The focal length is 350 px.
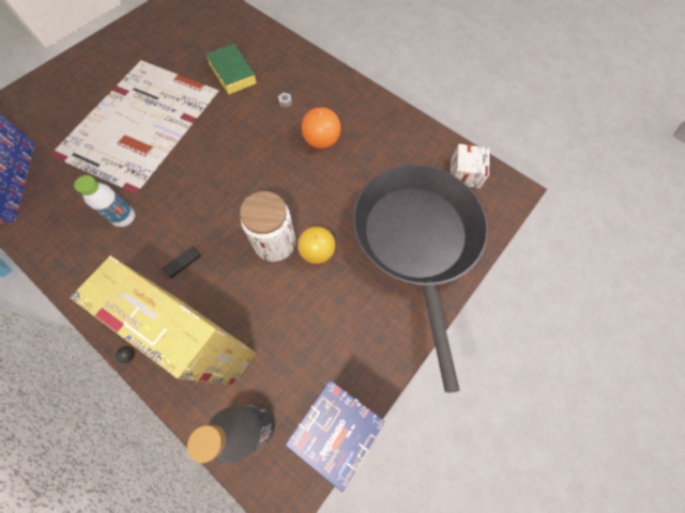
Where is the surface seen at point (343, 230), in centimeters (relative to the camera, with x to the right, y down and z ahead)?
(0.1, -5.0, 66.4)

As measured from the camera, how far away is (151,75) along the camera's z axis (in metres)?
0.798

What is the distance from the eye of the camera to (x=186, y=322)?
0.378 m

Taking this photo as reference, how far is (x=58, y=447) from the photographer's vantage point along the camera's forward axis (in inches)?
31.19

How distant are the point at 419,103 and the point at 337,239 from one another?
1573 millimetres

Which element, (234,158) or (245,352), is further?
(234,158)

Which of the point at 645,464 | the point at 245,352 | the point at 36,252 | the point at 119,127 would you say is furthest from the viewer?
the point at 645,464

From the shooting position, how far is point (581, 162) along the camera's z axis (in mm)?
1808

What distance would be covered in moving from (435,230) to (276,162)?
345mm

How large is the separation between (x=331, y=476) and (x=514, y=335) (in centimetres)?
135.3

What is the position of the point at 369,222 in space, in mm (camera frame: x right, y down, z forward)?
(52, -64, 667)

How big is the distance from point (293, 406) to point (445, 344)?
9.97 inches

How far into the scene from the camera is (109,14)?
2138 millimetres

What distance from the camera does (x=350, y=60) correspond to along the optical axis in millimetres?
2042

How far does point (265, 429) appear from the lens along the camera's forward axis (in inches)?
18.18

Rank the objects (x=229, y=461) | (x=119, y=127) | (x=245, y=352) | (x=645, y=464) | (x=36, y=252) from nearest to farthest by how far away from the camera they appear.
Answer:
1. (x=229, y=461)
2. (x=245, y=352)
3. (x=36, y=252)
4. (x=119, y=127)
5. (x=645, y=464)

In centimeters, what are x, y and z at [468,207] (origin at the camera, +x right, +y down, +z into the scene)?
(23.6, -9.1, 66.0)

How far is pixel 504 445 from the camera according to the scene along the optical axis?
131.4cm

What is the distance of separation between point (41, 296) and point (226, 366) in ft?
4.927

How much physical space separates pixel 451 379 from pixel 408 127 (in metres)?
0.524

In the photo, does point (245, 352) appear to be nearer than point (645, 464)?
Yes

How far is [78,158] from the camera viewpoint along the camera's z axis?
2.328 ft
